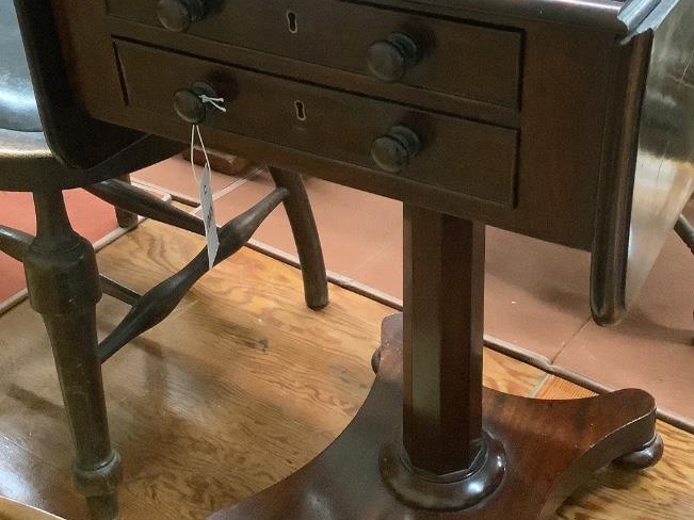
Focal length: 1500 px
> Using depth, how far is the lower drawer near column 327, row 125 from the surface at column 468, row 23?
0.163 m.
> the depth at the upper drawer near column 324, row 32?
1.157 m.
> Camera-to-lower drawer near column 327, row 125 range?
1.203 m.
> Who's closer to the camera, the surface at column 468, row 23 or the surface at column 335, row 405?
The surface at column 468, row 23.
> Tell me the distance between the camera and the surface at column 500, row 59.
1.106 m.
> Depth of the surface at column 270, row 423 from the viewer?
1.817 m.
